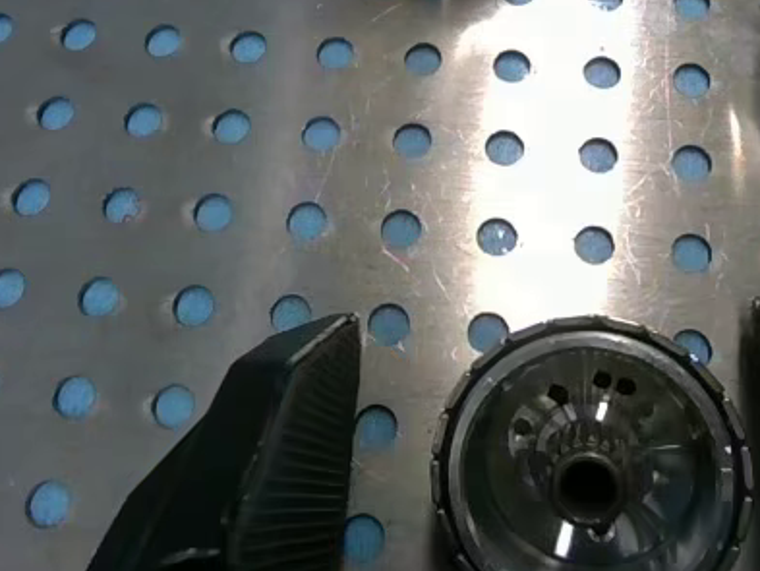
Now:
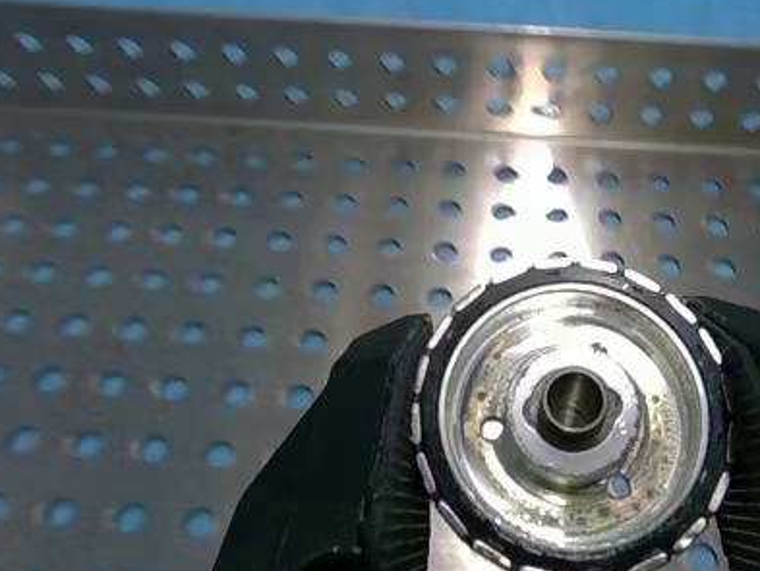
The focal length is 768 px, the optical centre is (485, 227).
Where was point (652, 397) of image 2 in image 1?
moved
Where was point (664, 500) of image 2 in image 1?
moved
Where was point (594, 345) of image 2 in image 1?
moved
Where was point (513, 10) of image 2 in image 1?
out of view
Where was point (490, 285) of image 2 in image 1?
moved
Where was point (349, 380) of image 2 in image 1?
on the gripper
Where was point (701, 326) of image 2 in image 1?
on the gripper
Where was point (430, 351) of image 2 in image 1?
on the gripper
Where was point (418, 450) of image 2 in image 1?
on the gripper
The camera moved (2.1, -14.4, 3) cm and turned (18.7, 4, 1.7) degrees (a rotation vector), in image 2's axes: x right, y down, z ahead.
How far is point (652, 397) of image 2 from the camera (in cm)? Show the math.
Same point in image 1: it moved, so can't triangulate
Depth by eye ≈ 8.6 cm
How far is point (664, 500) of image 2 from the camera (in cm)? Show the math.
Same point in image 1: it moved, so can't triangulate
Depth by eye ≈ 8.2 cm
